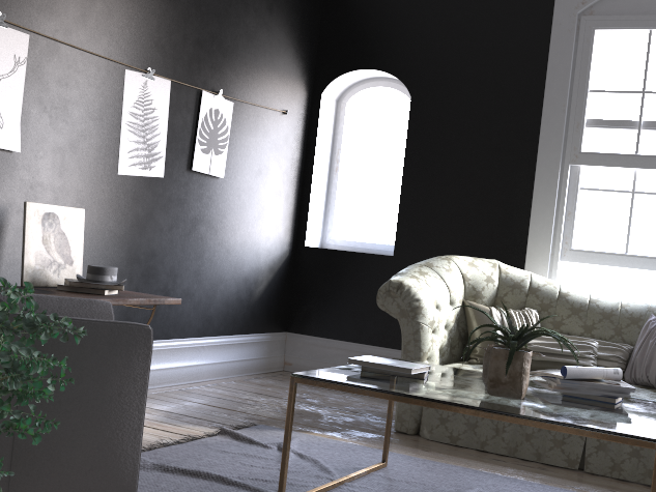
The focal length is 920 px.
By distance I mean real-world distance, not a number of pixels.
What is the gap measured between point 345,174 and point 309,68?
3.19 ft

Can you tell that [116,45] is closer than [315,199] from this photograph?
Yes

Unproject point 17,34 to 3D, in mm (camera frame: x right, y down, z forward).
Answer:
(-1670, -1135, 4985)

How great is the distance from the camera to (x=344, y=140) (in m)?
8.15

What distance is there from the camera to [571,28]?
22.4ft

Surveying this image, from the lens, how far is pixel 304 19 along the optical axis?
7.69 m

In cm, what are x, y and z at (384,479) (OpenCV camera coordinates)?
(28, 113, 442)

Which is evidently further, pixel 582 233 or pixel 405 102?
pixel 405 102

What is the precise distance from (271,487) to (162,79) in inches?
122

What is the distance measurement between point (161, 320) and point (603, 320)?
9.82ft

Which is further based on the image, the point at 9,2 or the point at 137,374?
the point at 9,2

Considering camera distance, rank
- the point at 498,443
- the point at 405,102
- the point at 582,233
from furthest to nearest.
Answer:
the point at 405,102
the point at 582,233
the point at 498,443

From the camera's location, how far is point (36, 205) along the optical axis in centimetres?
484

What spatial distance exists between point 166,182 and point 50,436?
12.3ft

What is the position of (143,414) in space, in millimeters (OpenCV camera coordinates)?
(-552, 506, 2754)

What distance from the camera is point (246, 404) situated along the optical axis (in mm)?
6070

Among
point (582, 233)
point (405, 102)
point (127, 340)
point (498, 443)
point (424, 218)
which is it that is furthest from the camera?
point (405, 102)

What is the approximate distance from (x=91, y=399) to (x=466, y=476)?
8.25 feet

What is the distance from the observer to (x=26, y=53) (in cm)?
505

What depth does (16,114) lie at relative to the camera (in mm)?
5030

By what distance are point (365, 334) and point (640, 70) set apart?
2.95 meters

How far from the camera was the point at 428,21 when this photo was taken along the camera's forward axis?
748 cm

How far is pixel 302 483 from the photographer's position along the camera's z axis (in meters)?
4.18
